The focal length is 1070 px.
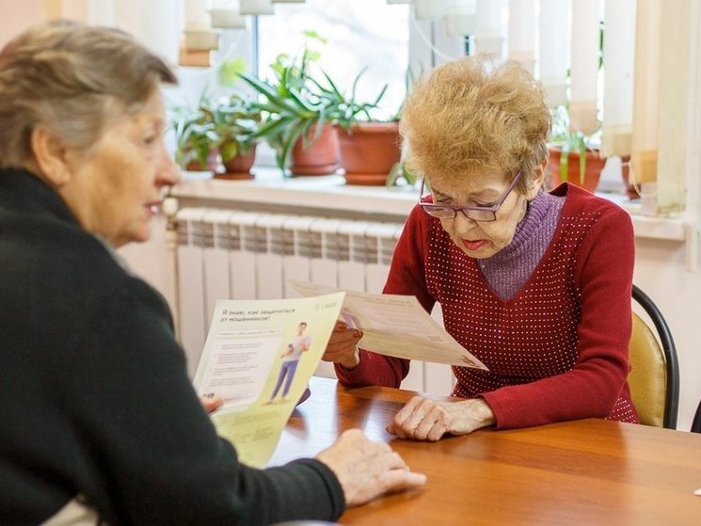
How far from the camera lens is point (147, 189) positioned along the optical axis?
47.0 inches

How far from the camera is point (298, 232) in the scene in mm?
3065

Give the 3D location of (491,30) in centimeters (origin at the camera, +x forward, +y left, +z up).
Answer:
(268, -35, 58)

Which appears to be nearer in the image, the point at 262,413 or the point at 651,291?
the point at 262,413

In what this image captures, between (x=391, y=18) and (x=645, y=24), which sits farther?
(x=391, y=18)

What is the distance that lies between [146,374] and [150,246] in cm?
242

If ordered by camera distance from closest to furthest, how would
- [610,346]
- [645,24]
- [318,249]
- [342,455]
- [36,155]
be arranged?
[36,155] → [342,455] → [610,346] → [645,24] → [318,249]

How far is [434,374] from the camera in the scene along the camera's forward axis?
9.50 feet

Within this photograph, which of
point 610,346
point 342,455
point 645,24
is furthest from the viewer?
point 645,24

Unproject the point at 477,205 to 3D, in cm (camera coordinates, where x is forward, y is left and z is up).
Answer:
(179, -21, 10)

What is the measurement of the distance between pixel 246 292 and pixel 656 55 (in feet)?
4.62

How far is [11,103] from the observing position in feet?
3.62

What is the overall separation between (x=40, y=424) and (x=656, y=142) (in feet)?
5.70

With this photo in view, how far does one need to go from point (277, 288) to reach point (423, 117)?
146 cm

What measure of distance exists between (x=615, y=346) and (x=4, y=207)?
1015 mm

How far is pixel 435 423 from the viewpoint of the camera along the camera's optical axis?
1.58m

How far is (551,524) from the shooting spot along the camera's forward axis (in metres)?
1.27

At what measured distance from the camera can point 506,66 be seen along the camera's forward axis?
180cm

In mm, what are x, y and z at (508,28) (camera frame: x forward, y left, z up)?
(2605, -383, 568)

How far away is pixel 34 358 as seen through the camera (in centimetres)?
105

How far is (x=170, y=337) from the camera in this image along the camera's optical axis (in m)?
1.12

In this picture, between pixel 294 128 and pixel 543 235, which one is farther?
pixel 294 128

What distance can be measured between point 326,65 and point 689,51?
1.30 m
